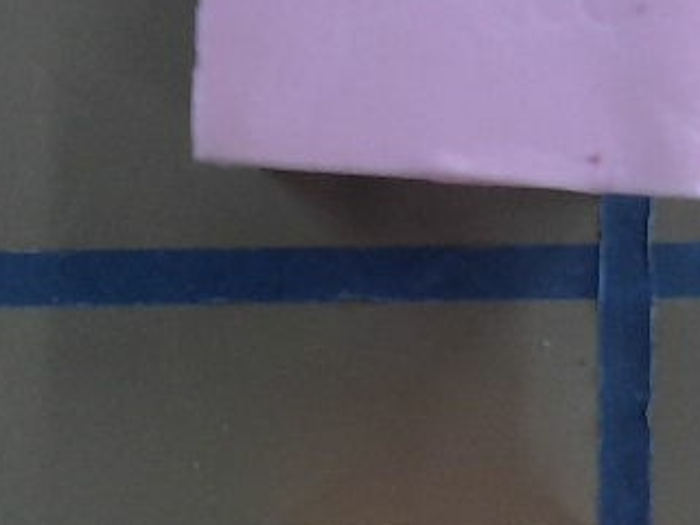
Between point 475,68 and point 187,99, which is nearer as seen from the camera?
point 475,68

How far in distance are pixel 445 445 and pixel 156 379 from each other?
0.168ft

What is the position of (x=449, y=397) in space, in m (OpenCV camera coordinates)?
(0.017, 0.023, 0.177)

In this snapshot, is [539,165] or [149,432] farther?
[149,432]

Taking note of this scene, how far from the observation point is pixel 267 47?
11.6 cm

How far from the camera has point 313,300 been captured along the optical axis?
17.6 cm

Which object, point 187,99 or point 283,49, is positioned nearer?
point 283,49

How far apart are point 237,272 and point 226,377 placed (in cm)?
1.8

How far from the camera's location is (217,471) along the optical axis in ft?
0.59

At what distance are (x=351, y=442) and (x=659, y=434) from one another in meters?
0.05

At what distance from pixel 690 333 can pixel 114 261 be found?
10.0 cm

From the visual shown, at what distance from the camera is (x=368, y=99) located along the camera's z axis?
11.6 centimetres

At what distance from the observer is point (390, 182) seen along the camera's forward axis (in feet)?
0.57

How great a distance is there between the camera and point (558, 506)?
17.7cm

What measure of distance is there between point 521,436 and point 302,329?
43 mm

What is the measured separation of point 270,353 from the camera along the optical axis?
177 millimetres

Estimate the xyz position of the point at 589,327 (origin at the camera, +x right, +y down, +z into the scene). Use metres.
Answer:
(0.042, 0.011, 0.175)

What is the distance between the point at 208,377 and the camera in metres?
0.18

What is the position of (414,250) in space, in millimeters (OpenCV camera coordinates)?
(11, -2, 174)

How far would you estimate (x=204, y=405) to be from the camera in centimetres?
17.8

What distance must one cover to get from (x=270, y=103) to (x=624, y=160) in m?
0.04
